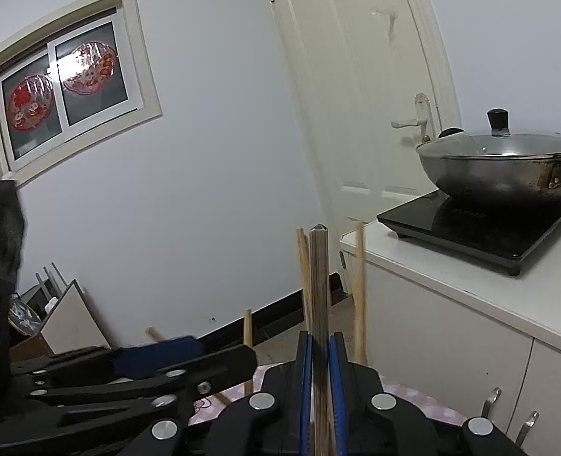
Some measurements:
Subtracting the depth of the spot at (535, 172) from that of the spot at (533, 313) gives -6 centimeters.
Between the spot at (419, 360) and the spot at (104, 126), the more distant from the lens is the spot at (104, 126).
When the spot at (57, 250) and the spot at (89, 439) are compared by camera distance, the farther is the spot at (57, 250).
